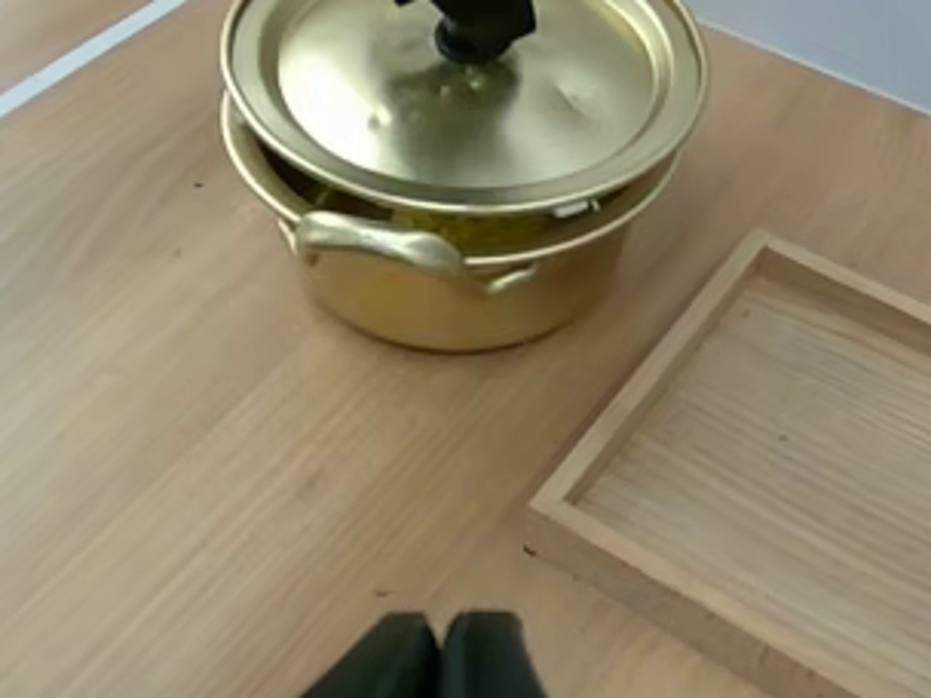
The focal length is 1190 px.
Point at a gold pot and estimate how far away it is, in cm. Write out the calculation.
Location: (454, 200)
Endpoints: (236, 165), (704, 106)
Size in pixels = √((704 − 236)² + (165 − 106)²) = 472 px
Physical size ≈ 16.0 cm
Distance = focal length × physical size ÷ size in pixels = 1190 × 16.0 ÷ 472 = 40.3 cm
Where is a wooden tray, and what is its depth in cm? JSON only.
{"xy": [855, 497], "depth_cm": 40.0}
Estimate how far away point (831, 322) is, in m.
0.453
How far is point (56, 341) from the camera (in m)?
0.432
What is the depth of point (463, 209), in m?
0.366
